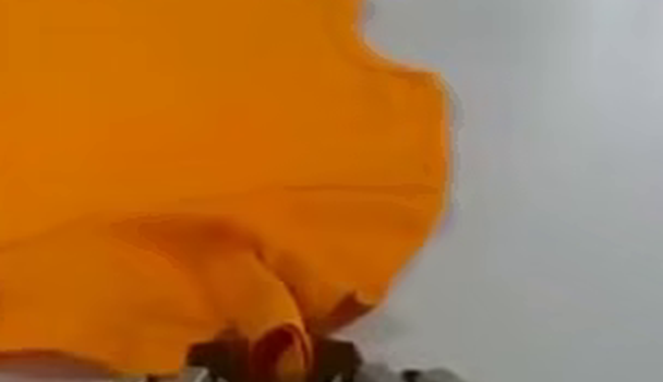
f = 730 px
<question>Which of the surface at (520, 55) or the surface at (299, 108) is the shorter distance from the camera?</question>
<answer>the surface at (299, 108)</answer>
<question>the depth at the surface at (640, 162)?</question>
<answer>0.358 m</answer>
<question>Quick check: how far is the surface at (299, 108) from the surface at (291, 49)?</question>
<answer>0.078 m</answer>
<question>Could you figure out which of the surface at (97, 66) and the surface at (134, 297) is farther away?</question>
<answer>the surface at (97, 66)</answer>
